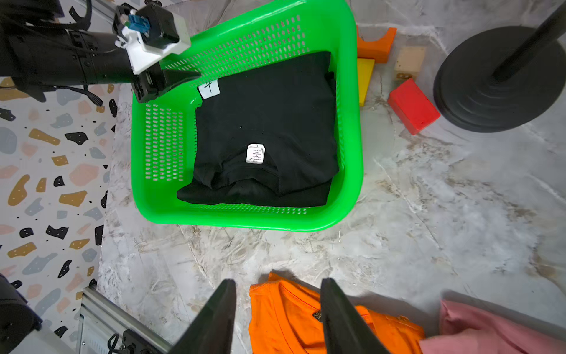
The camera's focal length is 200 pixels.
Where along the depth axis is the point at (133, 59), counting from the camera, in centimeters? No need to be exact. It's about 25 cm away.
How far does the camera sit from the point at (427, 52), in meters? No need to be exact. That's 0.27 m.
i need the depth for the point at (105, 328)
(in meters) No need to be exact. It's 0.52 m away.
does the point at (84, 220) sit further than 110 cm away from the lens no
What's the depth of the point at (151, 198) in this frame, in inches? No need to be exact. About 14 in.
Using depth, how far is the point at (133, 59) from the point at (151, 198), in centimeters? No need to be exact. approx 21 cm
